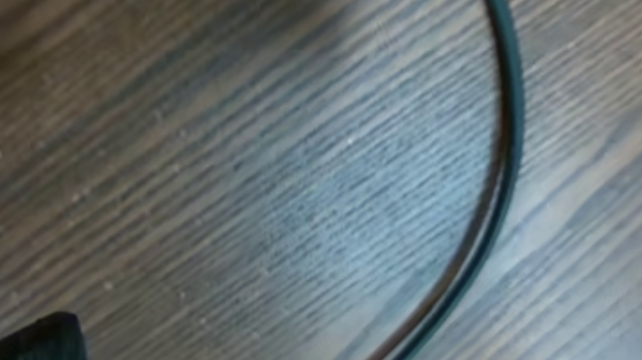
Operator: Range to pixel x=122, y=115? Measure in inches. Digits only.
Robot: 5.3
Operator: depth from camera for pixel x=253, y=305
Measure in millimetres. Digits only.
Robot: 164
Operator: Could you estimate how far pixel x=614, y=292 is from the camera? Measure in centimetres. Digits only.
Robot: 18.8
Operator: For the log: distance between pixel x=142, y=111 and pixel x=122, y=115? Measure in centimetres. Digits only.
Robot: 0.4
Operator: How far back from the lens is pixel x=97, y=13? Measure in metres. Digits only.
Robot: 0.124
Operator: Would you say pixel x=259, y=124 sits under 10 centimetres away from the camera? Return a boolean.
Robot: false
